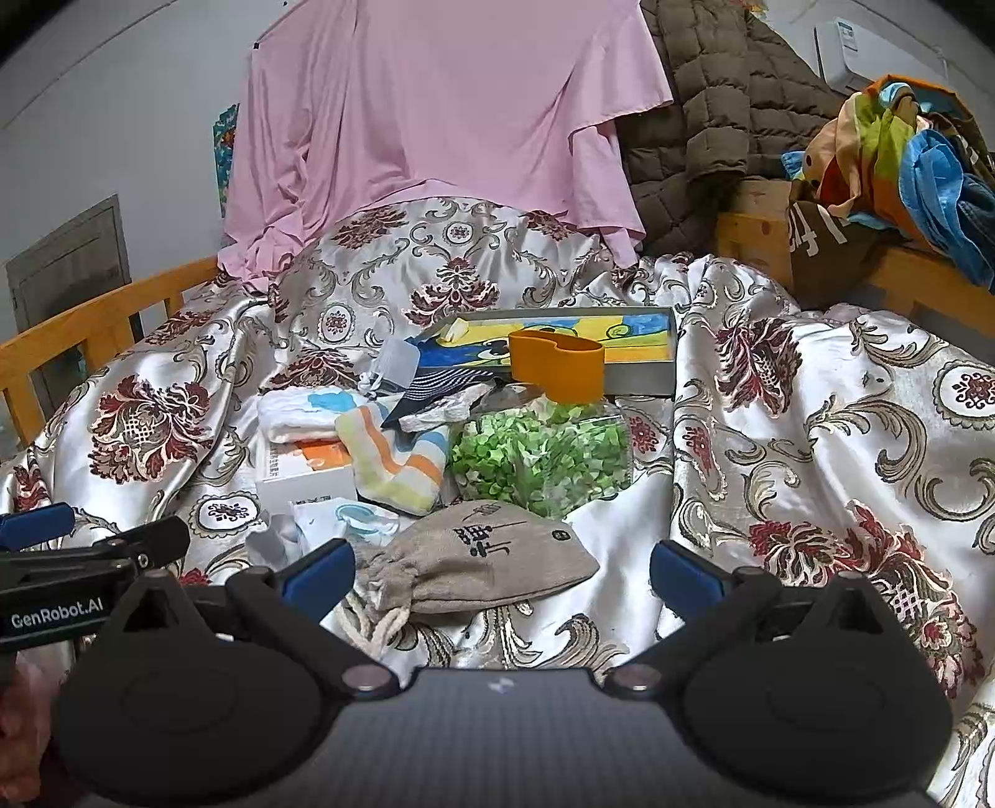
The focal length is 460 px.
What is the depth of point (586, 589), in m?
0.268
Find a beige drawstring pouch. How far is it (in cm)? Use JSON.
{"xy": [492, 554], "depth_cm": 24.8}
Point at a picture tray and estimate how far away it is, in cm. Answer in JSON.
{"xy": [622, 339], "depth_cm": 62.9}
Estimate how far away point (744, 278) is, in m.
0.581
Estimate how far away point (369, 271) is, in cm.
77.0
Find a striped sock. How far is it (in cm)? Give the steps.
Location: (398, 460)
Opposite edges: (344, 446), (443, 475)
Span in the image = sqrt((443 - 344)^2 + (475 - 446)^2) = 103 px
Real span ≈ 8.0 cm
Depth = focal length * real span / span in the image = 460 * 8.0 / 103 = 35.7 cm
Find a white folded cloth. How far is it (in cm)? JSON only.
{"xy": [299, 414], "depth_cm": 35.2}
